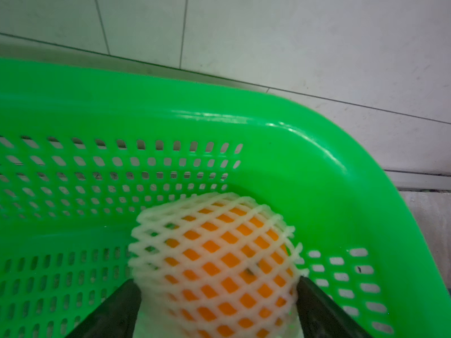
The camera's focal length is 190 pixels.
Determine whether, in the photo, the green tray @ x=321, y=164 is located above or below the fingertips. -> Above
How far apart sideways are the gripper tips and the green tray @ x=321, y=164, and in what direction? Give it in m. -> Right 0.048 metres
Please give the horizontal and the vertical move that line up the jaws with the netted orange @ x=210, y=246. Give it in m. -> Left 0.004 metres, then up 0.023 metres
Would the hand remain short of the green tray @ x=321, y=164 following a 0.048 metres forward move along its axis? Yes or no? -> No
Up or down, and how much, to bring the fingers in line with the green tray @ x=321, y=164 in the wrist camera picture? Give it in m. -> Up 0.052 metres
